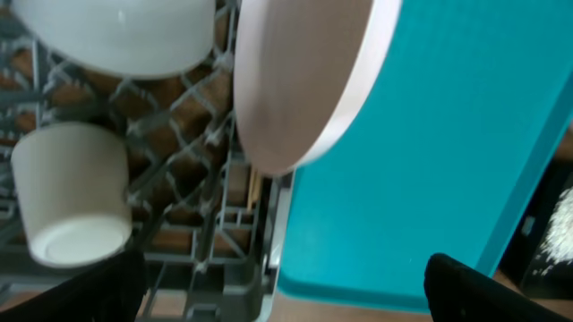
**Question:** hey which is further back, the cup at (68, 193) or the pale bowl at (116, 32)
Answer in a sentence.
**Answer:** Of the cup at (68, 193) and the pale bowl at (116, 32), the more remote from the camera is the cup.

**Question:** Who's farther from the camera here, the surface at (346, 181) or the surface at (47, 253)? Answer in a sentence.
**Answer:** Out of the surface at (346, 181) and the surface at (47, 253), the one further from the camera is the surface at (346, 181).

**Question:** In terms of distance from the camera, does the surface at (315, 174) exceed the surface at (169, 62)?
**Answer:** yes

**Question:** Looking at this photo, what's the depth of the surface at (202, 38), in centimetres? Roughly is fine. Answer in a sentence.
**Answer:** From the viewpoint of this photo, the surface at (202, 38) is 19 cm away.

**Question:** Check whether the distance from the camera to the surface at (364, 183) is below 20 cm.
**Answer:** no

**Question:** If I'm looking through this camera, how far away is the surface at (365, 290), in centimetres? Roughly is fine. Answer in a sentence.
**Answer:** The surface at (365, 290) is at a depth of 38 cm.

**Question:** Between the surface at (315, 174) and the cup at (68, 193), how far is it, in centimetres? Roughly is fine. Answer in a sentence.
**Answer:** Measured in 3D, the distance from the cup at (68, 193) to the surface at (315, 174) is 22 cm.

